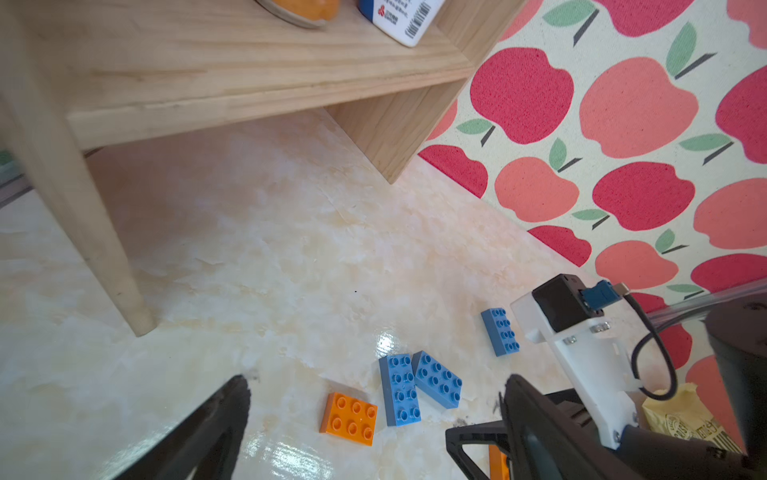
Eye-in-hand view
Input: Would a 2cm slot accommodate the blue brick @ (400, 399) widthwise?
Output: No
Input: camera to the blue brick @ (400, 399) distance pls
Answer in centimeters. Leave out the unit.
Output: 28.6
